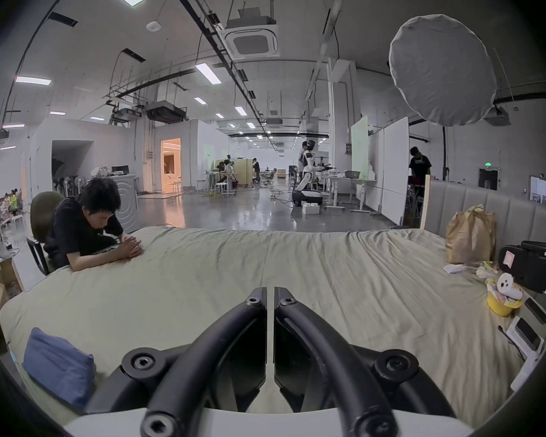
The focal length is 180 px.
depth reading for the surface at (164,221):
3.11 m
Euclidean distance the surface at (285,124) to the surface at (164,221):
6.30 m
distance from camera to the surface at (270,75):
5.29 m
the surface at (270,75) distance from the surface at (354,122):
3.53 m
